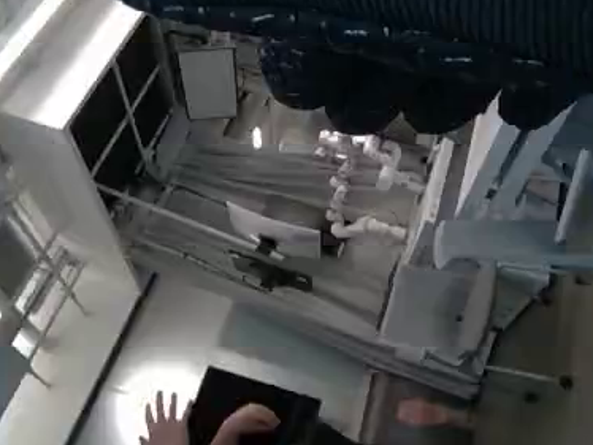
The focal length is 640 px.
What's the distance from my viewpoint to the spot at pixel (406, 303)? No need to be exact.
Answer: 325cm
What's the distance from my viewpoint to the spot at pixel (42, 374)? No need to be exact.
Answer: 438cm
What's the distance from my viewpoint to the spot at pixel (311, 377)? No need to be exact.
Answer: 431cm
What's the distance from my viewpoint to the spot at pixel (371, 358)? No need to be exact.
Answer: 423cm
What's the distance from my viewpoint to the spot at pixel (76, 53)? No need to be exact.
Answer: 344cm
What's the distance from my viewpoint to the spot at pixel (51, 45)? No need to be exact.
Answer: 348cm
